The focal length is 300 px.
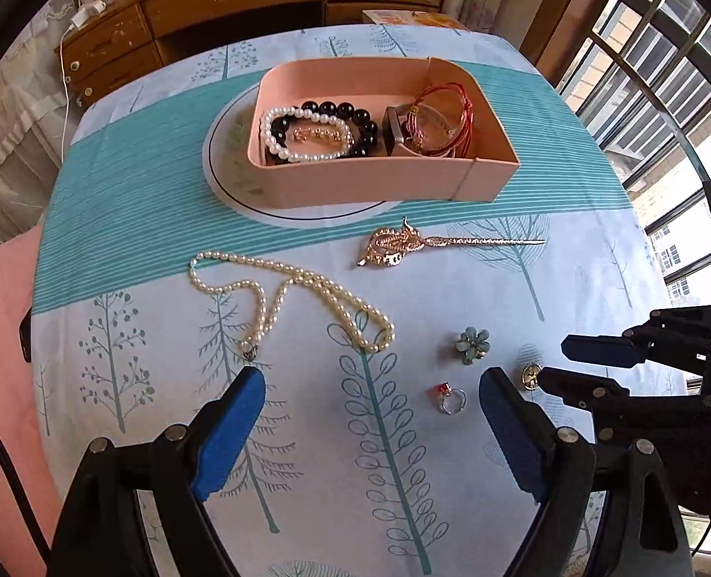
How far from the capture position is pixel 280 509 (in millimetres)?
148

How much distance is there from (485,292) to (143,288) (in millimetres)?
246

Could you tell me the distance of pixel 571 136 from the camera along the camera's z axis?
10.11 inches

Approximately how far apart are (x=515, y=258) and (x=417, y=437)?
0.14 metres

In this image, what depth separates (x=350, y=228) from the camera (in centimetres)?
20.4

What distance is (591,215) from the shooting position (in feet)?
0.73

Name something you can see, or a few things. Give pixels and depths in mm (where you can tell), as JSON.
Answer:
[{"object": "wooden dresser", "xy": [271, 0]}, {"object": "table", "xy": [123, 164], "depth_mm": 220}]

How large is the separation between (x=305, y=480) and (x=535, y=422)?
0.14 m

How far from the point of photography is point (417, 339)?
18.3 cm

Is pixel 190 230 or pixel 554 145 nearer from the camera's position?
pixel 190 230

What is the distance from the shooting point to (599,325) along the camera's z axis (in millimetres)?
191

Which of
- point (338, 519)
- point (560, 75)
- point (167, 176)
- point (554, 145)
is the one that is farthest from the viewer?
point (560, 75)

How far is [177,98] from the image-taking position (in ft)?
0.81

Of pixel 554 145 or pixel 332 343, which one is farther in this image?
pixel 554 145

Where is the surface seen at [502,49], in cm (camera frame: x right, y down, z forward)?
(21.5, -36.2, 31.1)

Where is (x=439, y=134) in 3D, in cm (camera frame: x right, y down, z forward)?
(7.1, -13.2, 22.9)

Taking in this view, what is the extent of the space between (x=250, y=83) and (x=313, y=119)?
113 mm

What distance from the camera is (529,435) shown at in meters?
0.07
